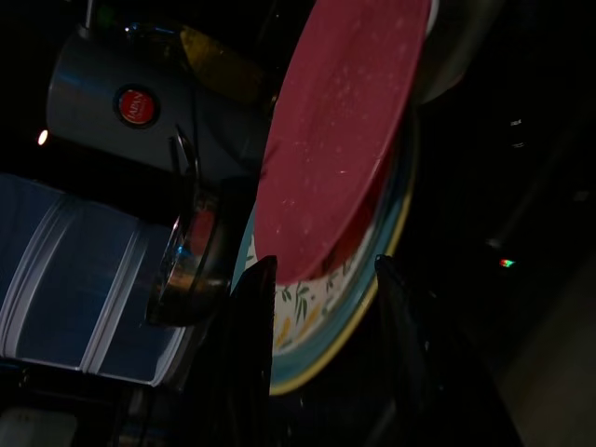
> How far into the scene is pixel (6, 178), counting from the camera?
Around 48.7 cm.
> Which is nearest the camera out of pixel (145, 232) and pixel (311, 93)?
Pixel (311, 93).
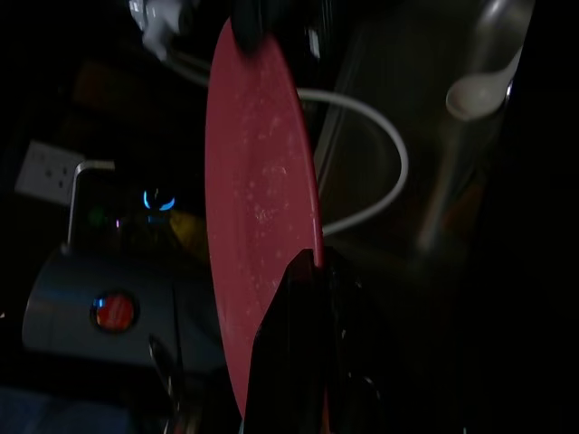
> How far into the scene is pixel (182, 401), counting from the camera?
Around 33.4 cm.
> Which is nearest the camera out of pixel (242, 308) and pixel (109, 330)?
Pixel (242, 308).
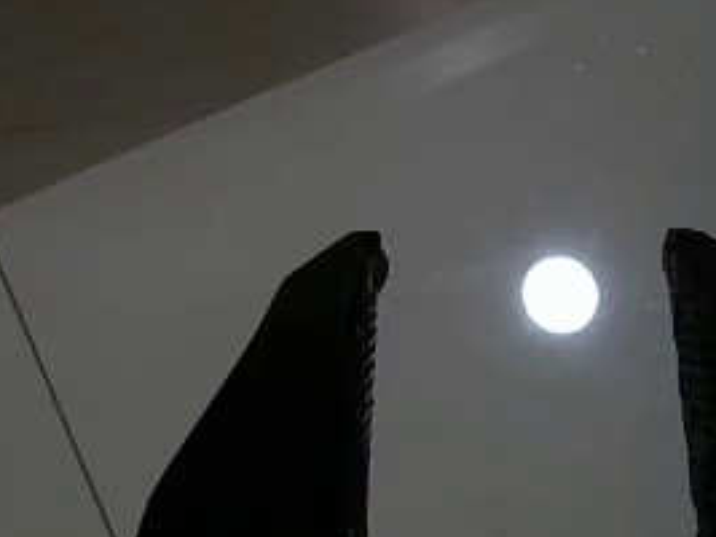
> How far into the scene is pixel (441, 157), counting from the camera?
Around 65.0 cm.
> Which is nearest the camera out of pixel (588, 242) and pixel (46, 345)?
Pixel (588, 242).
